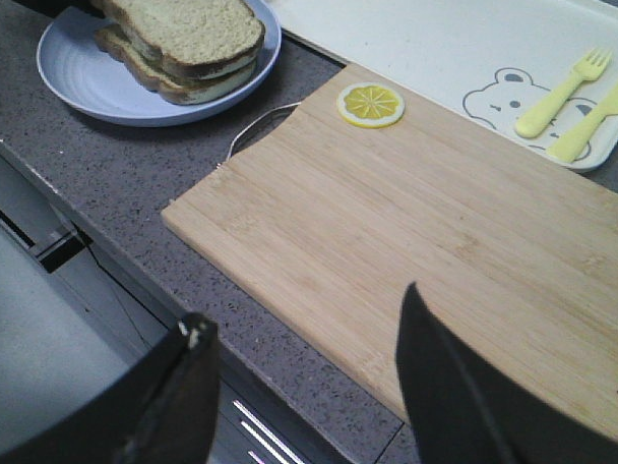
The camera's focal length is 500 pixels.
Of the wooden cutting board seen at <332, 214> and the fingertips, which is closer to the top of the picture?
The wooden cutting board seen at <332, 214>
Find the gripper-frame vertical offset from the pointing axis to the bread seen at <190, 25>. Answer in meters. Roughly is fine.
0.07 meters up
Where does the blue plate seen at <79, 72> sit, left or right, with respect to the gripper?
Left
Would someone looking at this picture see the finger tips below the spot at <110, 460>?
No
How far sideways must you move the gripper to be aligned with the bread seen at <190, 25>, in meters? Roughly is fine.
0.10 meters to the left
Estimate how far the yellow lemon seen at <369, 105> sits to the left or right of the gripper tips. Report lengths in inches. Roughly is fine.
2 inches to the right
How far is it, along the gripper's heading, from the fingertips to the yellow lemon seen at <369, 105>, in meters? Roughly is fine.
About 0.34 meters
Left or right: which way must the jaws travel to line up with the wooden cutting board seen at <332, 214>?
Right
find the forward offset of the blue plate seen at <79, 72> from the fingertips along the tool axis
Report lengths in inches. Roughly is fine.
About 16 inches
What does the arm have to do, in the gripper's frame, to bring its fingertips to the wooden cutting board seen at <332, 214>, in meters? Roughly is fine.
0.02 meters to the right / 0.06 meters down / 0.24 meters forward
